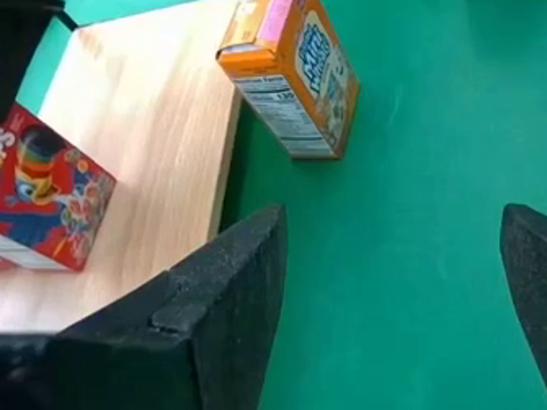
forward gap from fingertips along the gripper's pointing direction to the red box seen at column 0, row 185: 18cm
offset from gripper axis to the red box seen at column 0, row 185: 21cm left, 8cm down
